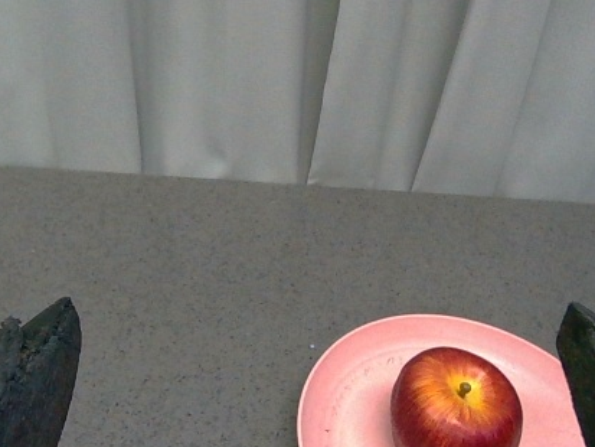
Which side of the apple seen at <455, 407> do I nudge, left or right, so it ends up farther from the middle of the image?
A) left
B) right
A)
If the image gets a direction arrow showing which way the gripper must move to reach the apple seen at <455, 407>, does it point right or left?
A) right
B) left
A)
